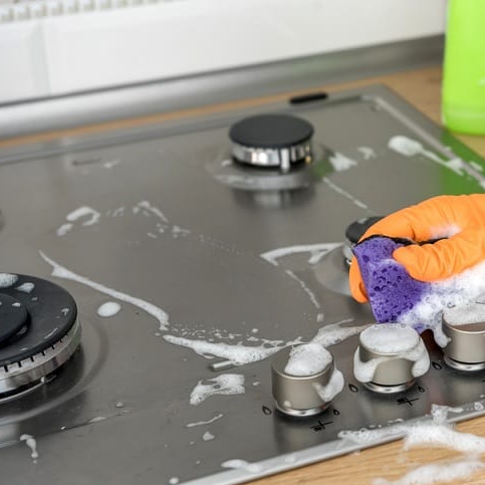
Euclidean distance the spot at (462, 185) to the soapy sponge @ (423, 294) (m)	0.23
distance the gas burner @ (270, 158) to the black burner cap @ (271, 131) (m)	0.03
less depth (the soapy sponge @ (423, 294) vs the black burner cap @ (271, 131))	soapy sponge
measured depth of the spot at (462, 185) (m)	1.24
